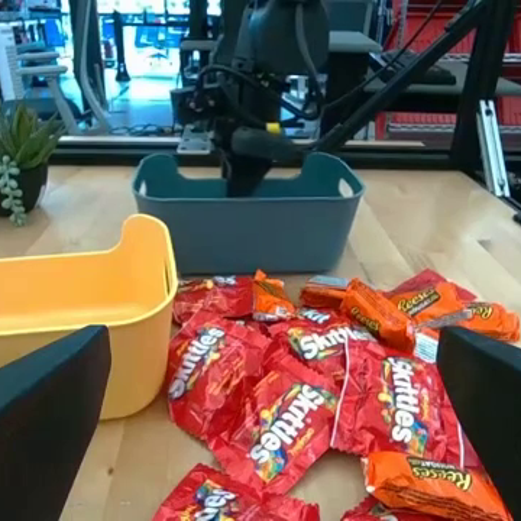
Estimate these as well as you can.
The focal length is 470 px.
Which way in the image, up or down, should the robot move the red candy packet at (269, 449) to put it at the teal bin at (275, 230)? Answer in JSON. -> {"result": "up"}
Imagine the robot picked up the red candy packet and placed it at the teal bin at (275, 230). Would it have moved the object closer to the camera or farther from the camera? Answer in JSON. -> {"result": "farther"}
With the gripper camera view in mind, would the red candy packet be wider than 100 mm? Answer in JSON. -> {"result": false}
